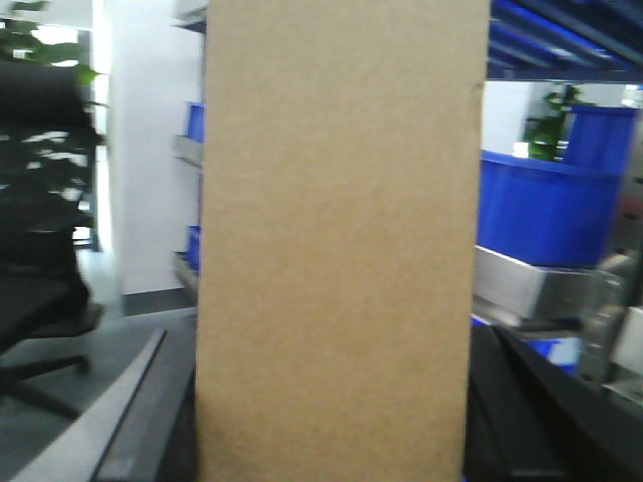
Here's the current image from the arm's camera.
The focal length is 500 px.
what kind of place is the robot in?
It looks like an indoor workspace with shelving or racks and a grey floor.
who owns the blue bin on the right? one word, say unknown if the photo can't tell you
Unknown
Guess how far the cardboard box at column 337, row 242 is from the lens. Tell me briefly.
In camera coordinates, the cardboard box at column 337, row 242 has a depth of 9.5 cm.
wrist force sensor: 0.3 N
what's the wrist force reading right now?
0.3 N
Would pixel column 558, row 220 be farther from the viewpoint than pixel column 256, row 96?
yes
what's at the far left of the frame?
A black office-style chair, out of focus.
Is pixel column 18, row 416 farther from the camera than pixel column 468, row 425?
yes
